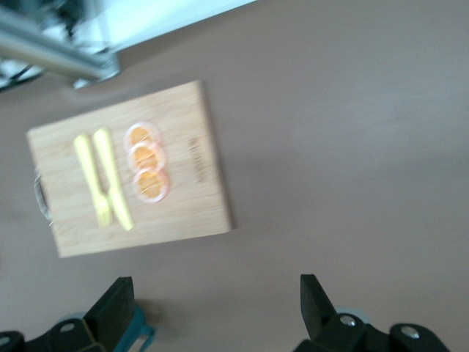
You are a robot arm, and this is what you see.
Query: Please say if the cup at column 141, row 334 is on the left or right of the tool. Answer in JSON.
Result: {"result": "left"}
Query: Going by the picture from the wrist, should the gripper shift up or shift down to point at the cup at column 141, row 334? Answer in JSON.
Result: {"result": "down"}
Query: Would the gripper still be short of the cup at column 141, row 334 after advancing 600 mm in the direction it points? Answer in JSON.
Result: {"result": false}
